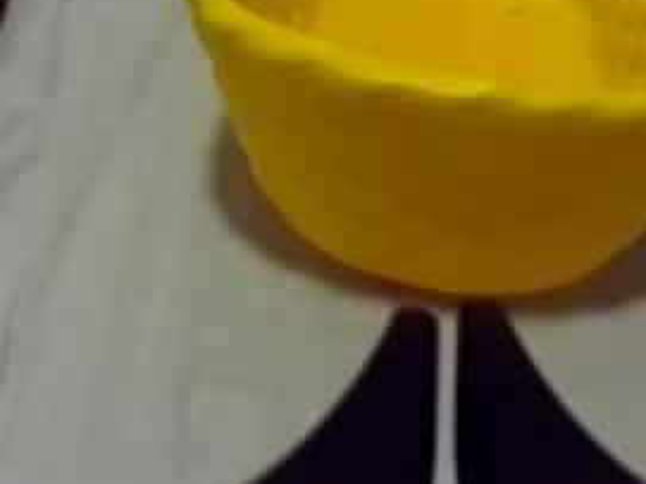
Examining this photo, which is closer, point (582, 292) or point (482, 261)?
point (482, 261)

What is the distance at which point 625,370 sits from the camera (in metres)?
0.297

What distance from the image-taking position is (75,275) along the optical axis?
31.0cm

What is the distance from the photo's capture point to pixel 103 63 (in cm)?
37.3

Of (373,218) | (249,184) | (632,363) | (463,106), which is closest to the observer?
(463,106)

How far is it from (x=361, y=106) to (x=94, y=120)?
0.517 feet

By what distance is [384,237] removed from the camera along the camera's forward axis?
0.914 ft

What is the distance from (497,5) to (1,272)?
9.62 inches

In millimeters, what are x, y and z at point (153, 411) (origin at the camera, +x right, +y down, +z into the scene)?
(-53, 52, 281)

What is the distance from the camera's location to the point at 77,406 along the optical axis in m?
0.281

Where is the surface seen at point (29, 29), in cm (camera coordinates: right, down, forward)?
(-13.0, -8.9, 38.4)

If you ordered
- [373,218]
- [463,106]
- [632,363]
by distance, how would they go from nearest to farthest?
1. [463,106]
2. [373,218]
3. [632,363]

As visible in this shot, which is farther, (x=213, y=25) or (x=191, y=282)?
(x=191, y=282)

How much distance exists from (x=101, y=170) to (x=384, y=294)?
4.56 inches

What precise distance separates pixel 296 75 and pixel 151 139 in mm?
130

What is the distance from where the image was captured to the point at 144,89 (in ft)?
1.194

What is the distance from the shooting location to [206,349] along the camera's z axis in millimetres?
295

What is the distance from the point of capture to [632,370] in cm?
29.7

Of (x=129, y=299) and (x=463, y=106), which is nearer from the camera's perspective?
(x=463, y=106)

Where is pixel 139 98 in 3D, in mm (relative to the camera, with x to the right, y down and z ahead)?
(-74, -55, 362)

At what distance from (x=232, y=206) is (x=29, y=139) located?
3.43 inches

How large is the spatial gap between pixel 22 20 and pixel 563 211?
10.13 inches

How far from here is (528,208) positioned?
255 millimetres
